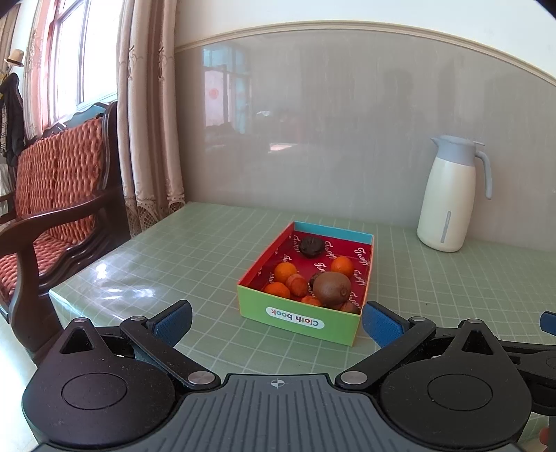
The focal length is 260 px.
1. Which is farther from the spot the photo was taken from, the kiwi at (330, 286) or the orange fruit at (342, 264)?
the orange fruit
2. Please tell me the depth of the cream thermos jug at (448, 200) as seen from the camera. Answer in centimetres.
47.1 cm
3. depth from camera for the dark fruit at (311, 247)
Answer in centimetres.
49.2 cm
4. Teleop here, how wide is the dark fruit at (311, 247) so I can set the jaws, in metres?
0.047 m
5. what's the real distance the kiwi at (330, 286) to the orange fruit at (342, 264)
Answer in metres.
0.086 m
